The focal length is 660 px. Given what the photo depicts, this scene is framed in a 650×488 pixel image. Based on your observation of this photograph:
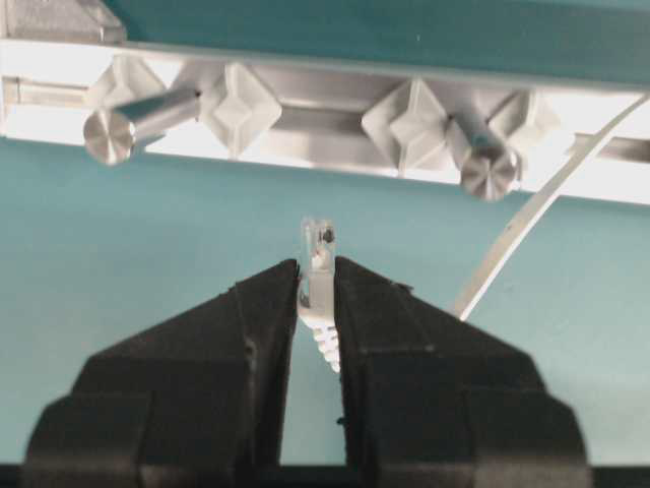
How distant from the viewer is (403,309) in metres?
0.11

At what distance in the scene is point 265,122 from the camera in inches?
7.50

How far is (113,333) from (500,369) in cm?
19.6

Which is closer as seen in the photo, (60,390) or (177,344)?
(177,344)

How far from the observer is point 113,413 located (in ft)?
0.24

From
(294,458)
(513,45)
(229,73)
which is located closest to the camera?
(229,73)

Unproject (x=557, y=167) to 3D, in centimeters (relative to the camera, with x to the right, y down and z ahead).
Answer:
(6.6, -2.4, 18.5)

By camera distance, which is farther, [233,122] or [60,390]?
[60,390]

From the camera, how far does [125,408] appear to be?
0.07m

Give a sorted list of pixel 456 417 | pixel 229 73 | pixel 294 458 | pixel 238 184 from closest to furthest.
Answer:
pixel 456 417
pixel 229 73
pixel 238 184
pixel 294 458

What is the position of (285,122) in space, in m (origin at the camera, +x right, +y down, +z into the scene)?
(-0.010, -0.038, 0.194)

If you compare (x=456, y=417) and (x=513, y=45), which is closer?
(x=456, y=417)

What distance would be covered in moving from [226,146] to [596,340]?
14.5 cm

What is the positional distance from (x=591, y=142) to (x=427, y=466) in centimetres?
13.0

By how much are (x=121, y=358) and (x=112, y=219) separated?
16.3cm

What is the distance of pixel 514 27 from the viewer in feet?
0.67

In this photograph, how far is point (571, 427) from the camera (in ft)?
0.24

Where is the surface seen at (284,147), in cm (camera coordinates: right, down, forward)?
(-1.1, -3.1, 19.6)

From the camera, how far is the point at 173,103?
0.17m

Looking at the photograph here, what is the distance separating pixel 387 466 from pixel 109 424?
30 mm

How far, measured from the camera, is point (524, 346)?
23.6 centimetres

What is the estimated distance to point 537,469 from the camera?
69mm

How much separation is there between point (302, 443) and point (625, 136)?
6.21 inches
